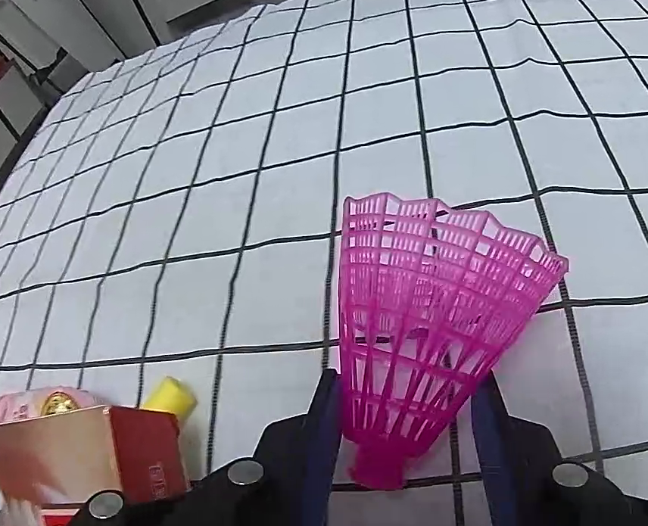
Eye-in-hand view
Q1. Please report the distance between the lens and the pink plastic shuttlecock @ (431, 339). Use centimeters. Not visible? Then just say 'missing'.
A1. 10.1

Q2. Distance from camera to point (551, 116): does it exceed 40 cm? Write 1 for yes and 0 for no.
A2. 0

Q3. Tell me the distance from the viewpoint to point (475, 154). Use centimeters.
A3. 17.7

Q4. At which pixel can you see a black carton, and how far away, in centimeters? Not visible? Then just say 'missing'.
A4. missing

